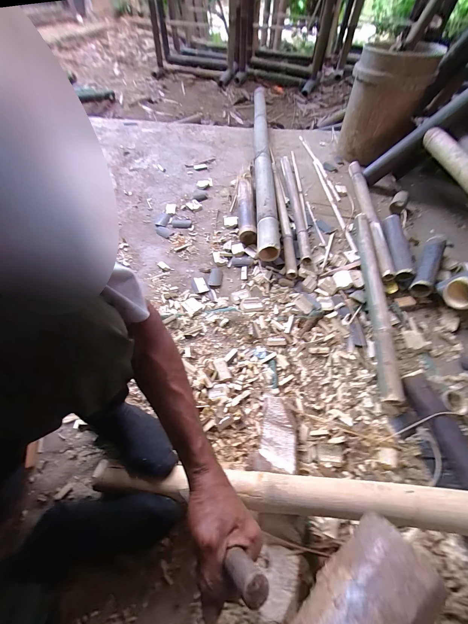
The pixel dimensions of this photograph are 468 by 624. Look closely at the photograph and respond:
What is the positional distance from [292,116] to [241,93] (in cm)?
41.5

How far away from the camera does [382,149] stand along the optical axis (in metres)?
1.102

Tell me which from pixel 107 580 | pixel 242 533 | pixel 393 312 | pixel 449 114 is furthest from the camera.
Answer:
pixel 449 114

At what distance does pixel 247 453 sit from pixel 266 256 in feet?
1.763

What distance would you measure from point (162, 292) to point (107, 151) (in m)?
0.863

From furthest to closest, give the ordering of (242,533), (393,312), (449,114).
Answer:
1. (449,114)
2. (393,312)
3. (242,533)

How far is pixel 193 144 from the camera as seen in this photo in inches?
48.07

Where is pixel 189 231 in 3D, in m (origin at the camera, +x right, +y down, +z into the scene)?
(-0.161, -0.288, 0.875)

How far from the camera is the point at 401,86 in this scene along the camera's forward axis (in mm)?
891

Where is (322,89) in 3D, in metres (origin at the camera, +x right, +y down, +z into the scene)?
(0.724, -1.822, 2.001)

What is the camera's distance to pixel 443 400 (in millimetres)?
568

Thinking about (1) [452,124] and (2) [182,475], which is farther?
(1) [452,124]

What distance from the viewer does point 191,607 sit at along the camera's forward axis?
398 millimetres

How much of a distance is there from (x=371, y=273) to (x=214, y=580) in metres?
0.738

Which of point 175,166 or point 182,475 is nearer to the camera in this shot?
point 182,475

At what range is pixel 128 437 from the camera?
46.5 centimetres

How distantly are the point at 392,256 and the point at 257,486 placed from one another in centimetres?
73.6

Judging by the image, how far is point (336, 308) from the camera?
27.53 inches

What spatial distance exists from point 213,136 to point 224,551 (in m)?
1.478

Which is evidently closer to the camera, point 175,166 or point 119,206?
point 119,206

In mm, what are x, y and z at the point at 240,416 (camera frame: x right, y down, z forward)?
(14, 232, 543)

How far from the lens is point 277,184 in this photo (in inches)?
38.45

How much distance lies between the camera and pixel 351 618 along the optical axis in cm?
17.8
